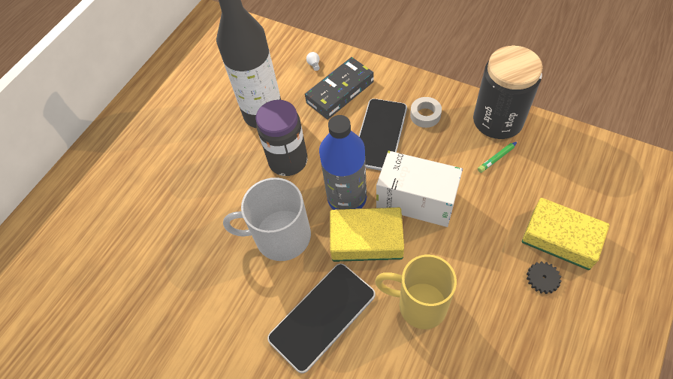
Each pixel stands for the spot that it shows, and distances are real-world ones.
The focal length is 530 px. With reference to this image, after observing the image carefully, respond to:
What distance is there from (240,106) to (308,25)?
4.263 ft

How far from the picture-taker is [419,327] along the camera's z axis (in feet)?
2.506

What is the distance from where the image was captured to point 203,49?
3.544 ft

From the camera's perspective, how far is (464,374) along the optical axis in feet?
2.407

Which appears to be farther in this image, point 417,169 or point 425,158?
point 425,158

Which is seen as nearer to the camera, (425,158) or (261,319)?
(261,319)

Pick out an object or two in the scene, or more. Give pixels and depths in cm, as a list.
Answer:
- sponge (565, 234): 78.6 cm
- mug (424, 286): 79.6 cm
- phone (381, 130): 93.9 cm

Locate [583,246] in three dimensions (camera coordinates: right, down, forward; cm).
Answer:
(35.9, 8.2, 77.5)

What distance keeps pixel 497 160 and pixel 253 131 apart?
0.430m

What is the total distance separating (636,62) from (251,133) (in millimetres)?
1601

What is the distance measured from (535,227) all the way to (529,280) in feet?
0.259

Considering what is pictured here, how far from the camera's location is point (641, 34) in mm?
1986

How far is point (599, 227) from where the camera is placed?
788mm

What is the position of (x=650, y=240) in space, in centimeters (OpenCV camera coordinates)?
(47.7, 7.7, 81.2)

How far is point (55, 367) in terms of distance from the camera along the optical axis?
0.777m

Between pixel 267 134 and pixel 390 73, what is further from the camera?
pixel 390 73

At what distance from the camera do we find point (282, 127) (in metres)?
0.807

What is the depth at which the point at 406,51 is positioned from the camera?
6.644ft
